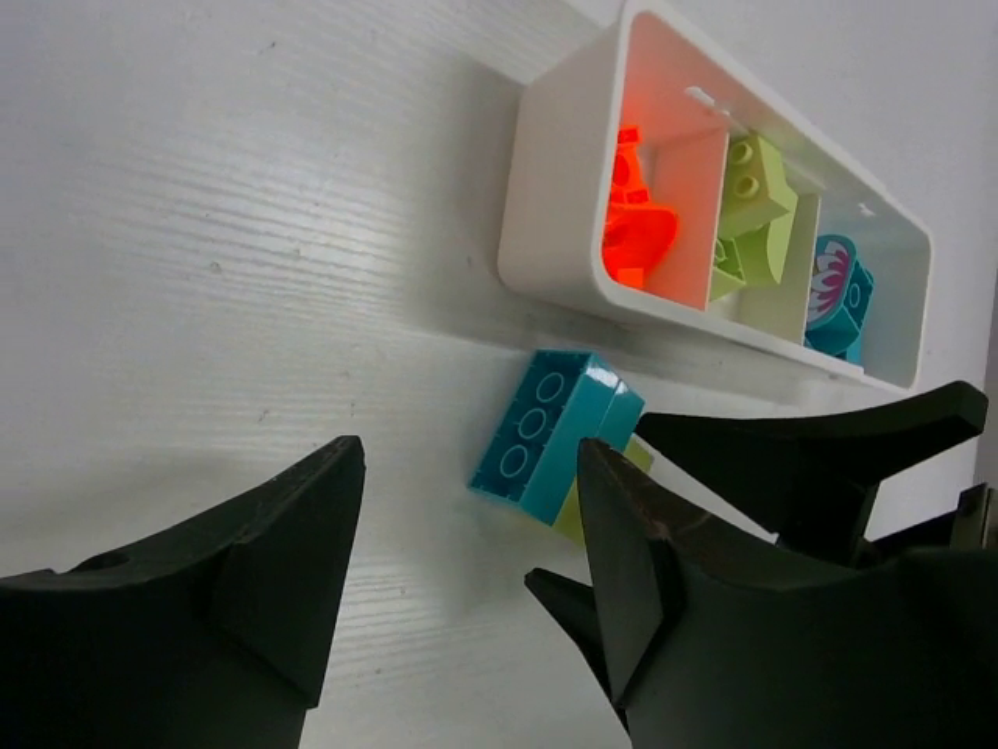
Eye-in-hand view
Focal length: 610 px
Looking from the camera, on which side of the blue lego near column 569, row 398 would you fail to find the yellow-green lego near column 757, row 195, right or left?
Left.
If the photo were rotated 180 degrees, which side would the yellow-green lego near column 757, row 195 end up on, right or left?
Left.
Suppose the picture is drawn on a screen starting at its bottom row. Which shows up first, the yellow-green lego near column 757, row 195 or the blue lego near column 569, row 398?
The blue lego.
